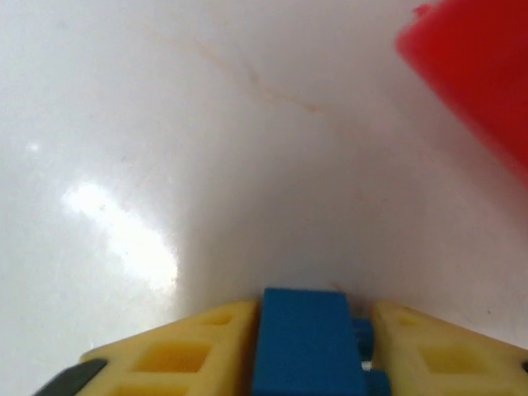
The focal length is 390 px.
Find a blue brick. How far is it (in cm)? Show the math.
Location: (307, 358)
Edges: (256, 353), (359, 353)
Apparent size = 359 - 256 = 103 px
Physical size ≈ 1.9 cm
Distance from the camera = focal length * physical size / apparent size = 390 * 1.9 / 103 = 7.2 cm
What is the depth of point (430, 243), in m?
0.090
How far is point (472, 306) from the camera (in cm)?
9.5
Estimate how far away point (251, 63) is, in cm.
7.8
